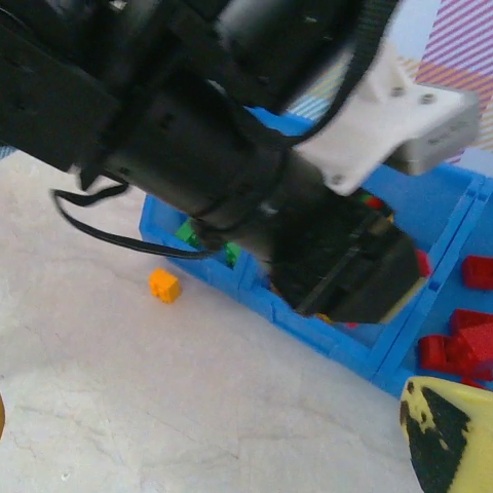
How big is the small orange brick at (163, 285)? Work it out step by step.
Physical size ≈ 4.1 cm
Opposite edges: (150, 277), (179, 295)
Size in pixels = √((179 - 150)² + (295 - 277)²) = 34 px
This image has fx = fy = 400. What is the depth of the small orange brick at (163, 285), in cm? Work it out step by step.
Distance = focal length · physical size / size in pixels = 400 · 4.1 / 34 = 48.2 cm
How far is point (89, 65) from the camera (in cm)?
13.5
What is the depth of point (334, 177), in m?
0.20
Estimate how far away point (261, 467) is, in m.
0.36
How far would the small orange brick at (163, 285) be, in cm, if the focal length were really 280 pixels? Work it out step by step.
Distance = focal length · physical size / size in pixels = 280 · 4.1 / 34 = 33.8 cm
